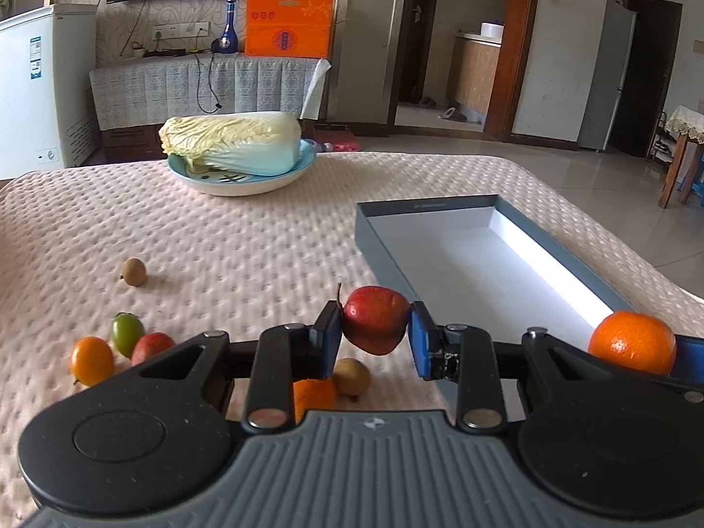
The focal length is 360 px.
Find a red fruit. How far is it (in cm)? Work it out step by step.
Position in the image: (375, 318)
Edges: (364, 350), (384, 287)
Apparent size = √((384 - 364)² + (350 - 287)²) = 66 px
Real size ≈ 2.7 cm
Depth = focal length × real size / apparent size = 360 × 2.7 / 66 = 14.7 cm
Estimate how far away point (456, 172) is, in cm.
57.4
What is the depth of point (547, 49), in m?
2.33
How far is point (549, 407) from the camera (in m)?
0.06
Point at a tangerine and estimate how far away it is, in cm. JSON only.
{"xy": [629, 340], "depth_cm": 10.1}
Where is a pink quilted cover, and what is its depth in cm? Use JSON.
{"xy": [245, 265], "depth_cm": 31.0}
